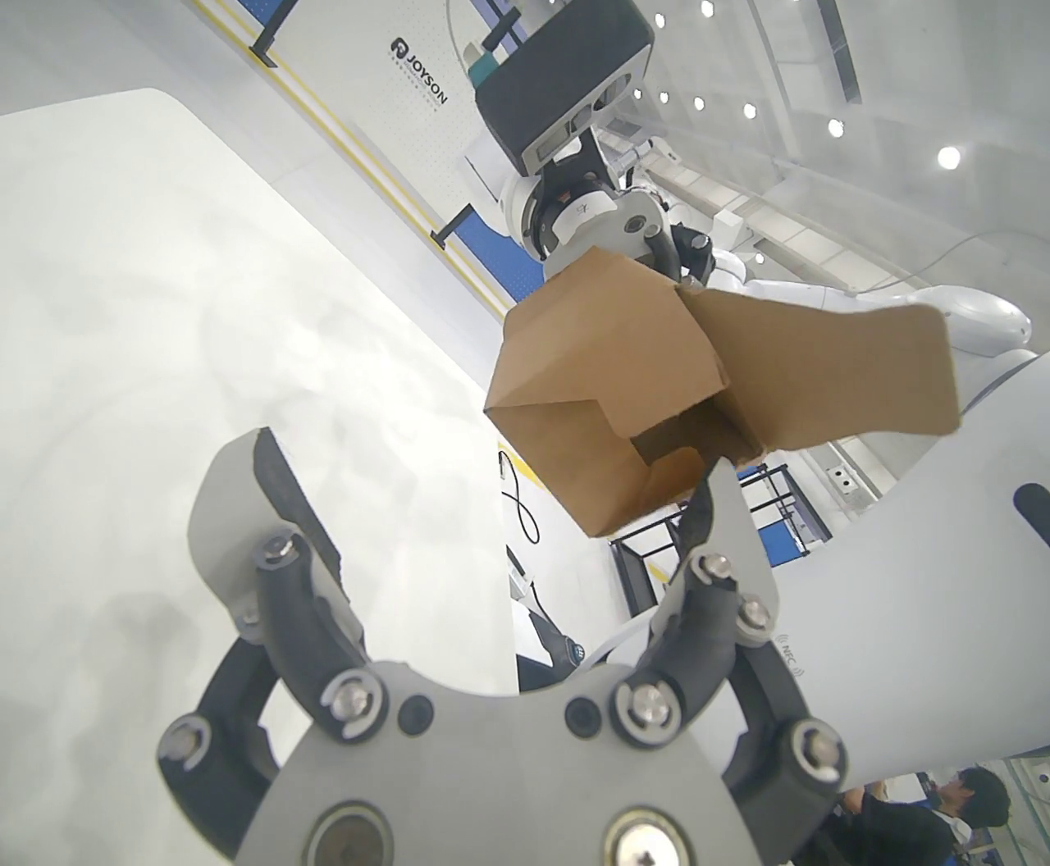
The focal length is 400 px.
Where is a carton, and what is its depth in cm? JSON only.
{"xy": [598, 385], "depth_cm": 12.8}
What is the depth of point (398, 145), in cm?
247.7
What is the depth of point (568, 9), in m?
0.131
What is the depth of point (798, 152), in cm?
442.1
